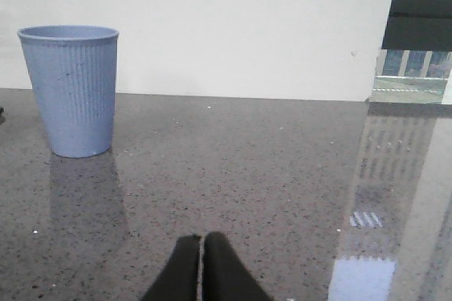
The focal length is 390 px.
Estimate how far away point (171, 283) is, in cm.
7.9
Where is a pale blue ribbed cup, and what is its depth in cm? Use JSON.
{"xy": [70, 88], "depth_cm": 32.6}
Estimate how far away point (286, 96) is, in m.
0.572
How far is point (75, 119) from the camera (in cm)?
34.2
